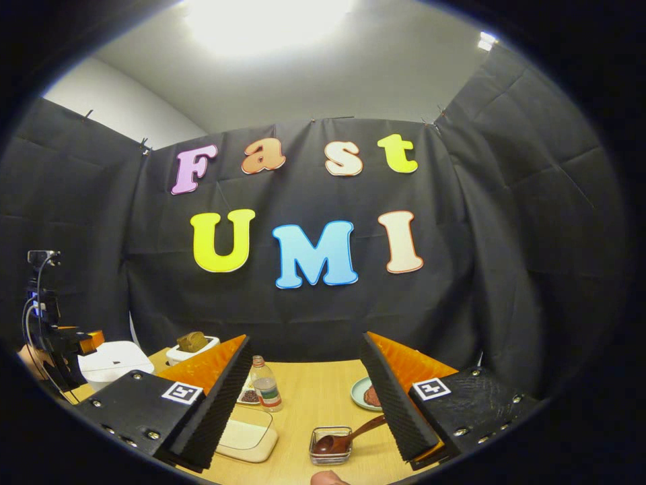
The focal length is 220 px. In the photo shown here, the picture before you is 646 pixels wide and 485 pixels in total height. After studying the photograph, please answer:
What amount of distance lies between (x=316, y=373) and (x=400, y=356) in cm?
70.4

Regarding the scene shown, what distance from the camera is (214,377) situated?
79mm

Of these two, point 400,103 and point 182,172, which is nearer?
point 182,172

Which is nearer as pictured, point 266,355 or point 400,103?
point 266,355

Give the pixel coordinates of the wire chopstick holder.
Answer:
(317, 457)

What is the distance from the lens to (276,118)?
234.9 centimetres

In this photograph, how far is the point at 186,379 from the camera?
2.75 inches

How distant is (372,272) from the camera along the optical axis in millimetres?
884

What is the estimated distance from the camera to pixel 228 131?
107.4 centimetres

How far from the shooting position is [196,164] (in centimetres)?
100.8

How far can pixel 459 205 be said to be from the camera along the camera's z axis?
0.862m

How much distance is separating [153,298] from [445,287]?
4.711 ft

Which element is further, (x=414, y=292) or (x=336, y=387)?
(x=414, y=292)

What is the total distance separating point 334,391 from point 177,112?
10.998 ft

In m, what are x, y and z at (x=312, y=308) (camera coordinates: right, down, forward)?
(-0.040, 0.316, 0.874)

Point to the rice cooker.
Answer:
(115, 360)

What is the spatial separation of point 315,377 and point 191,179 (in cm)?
122.1

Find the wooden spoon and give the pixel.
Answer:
(366,427)

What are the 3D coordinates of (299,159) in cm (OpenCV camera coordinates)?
(-11.1, -47.7, 102.9)

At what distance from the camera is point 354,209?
0.956 meters
